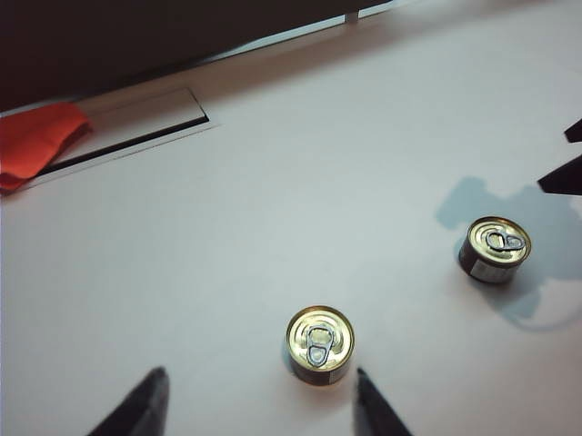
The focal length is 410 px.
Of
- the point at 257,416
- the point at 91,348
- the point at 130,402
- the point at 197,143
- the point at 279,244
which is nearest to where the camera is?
the point at 130,402

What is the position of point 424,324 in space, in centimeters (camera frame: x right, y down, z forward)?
(11.1, 9.3, 36.5)

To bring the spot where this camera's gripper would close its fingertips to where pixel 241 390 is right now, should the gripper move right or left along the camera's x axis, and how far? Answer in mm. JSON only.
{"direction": "left", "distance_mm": 37}

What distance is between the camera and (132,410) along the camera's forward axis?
0.08 metres

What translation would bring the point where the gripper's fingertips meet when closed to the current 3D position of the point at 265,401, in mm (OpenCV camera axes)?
(-17, 107, 234)

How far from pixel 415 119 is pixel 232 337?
14.48 inches

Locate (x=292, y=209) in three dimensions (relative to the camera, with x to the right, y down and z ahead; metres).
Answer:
(-0.007, -0.011, 0.456)

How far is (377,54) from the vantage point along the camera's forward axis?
65.7 centimetres

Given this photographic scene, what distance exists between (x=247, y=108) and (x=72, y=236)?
0.910 ft

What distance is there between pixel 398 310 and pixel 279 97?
355 millimetres

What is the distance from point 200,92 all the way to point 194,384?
420mm

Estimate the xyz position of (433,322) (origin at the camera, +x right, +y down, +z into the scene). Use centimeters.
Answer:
(11.9, 9.2, 36.6)

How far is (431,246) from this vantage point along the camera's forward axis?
16.48 inches

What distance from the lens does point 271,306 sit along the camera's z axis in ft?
1.25

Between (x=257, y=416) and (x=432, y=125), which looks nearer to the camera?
(x=257, y=416)

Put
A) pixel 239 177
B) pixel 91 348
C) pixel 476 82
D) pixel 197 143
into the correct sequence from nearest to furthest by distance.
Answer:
pixel 91 348
pixel 239 177
pixel 197 143
pixel 476 82

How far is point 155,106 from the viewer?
0.58 m

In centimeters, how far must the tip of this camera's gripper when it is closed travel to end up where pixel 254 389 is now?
26.2

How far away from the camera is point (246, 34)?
635 millimetres

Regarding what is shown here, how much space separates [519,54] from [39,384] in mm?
743

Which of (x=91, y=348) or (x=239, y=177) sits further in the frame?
(x=239, y=177)

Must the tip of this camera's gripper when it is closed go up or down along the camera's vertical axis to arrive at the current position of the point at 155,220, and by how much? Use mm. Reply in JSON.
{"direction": "up", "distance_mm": 37}

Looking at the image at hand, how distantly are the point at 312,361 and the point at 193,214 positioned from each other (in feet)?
0.73

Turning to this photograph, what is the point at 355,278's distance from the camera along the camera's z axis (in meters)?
0.40

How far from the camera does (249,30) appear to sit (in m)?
0.63

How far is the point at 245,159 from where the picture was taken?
510mm

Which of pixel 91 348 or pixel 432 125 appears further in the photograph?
pixel 432 125
